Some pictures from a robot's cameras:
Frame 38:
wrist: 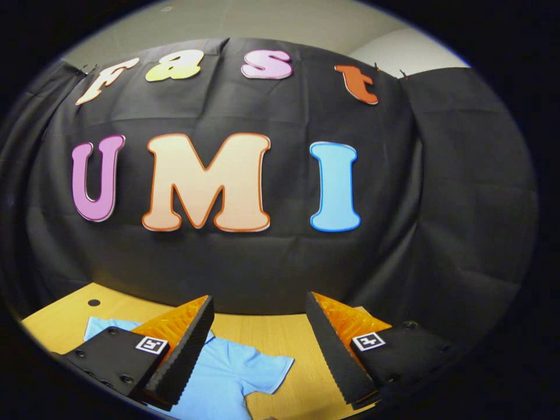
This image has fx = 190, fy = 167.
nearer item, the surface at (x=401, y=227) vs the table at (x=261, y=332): the table at (x=261, y=332)
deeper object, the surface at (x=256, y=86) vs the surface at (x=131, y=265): the surface at (x=256, y=86)
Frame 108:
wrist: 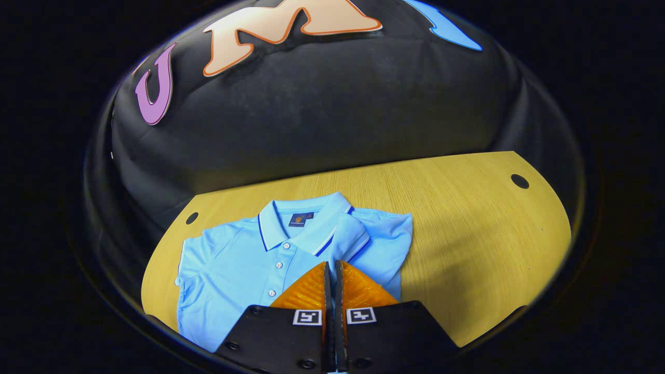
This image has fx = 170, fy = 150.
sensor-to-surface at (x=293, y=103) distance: 25.9 cm
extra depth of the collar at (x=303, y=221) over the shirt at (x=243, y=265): 6.9 cm
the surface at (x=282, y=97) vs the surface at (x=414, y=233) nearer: the surface at (x=414, y=233)
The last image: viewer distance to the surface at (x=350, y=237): 17.5 cm
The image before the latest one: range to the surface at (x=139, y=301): 42.8 cm
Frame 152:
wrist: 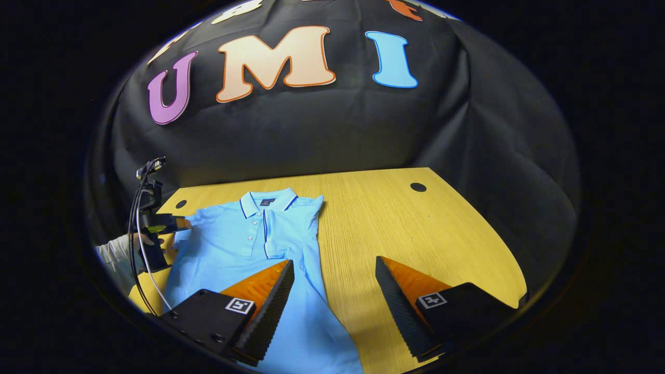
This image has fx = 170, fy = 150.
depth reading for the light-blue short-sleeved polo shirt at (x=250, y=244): 31.2 cm
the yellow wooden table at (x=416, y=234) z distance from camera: 32.1 cm
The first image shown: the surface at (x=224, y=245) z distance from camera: 47.2 cm
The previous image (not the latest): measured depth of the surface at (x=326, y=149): 33.0 cm
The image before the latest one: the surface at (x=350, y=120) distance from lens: 28.1 cm
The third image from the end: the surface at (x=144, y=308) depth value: 40.6 cm
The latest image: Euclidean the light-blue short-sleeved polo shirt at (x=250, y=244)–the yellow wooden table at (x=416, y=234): 36.4 cm
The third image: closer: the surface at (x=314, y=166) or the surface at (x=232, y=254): the surface at (x=232, y=254)
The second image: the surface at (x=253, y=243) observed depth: 23.6 cm
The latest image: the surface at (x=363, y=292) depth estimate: 22.1 cm
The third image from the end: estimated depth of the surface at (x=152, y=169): 40.7 cm
